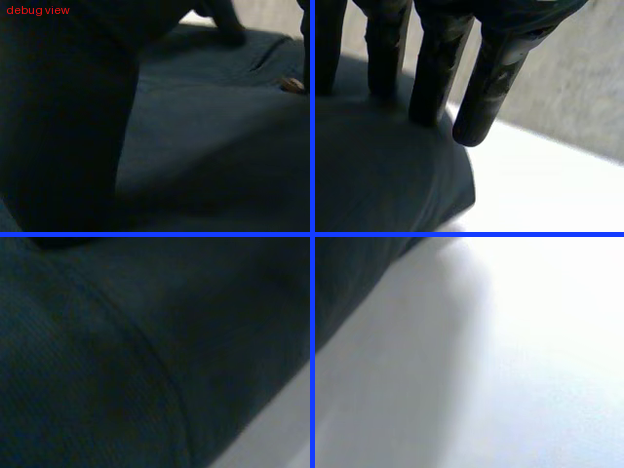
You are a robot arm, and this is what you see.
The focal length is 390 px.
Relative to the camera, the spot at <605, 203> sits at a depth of 40cm.
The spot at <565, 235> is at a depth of 36cm.
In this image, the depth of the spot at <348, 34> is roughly 65cm.
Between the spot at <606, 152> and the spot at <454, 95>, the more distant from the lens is the spot at <454, 95>.
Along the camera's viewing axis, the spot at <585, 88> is 46cm out.
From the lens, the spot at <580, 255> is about 34cm away.
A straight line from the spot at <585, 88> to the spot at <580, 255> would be 25cm long.
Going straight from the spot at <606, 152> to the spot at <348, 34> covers 42cm.
